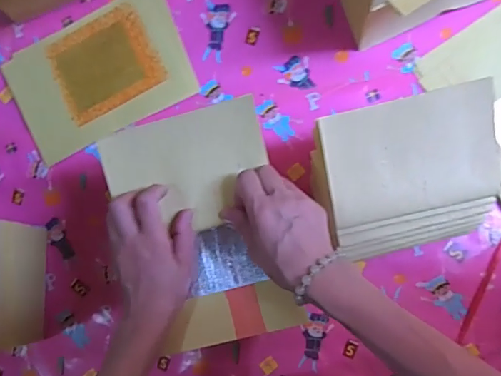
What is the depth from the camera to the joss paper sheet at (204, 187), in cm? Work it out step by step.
Opposite edges: (174, 115), (232, 341)
Actual size across the view ≈ 23.6 cm
Size in pixels = √((232 - 174)² + (341 - 115)²) = 233 px
Focal length ≈ 450 px
Distance = focal length × actual size / size in pixels = 450 × 23.6 / 233 = 45.6 cm
